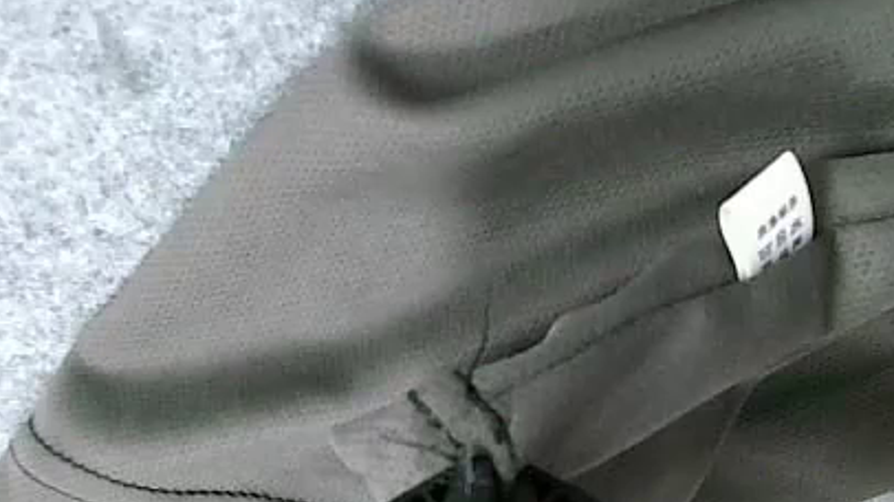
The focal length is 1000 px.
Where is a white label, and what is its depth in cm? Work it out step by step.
Position in the image: (767, 216)
Endpoints: (725, 241), (809, 189)
Size in pixels = √((809 - 725)² + (241 - 189)²) = 99 px
Physical size ≈ 1.6 cm
Depth = focal length · physical size / size in pixels = 1000 · 1.6 / 99 = 16.2 cm
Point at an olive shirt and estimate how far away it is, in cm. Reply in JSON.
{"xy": [740, 9], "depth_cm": 15.4}
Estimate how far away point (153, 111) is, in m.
0.179
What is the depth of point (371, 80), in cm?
16.6
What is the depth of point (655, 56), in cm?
15.6
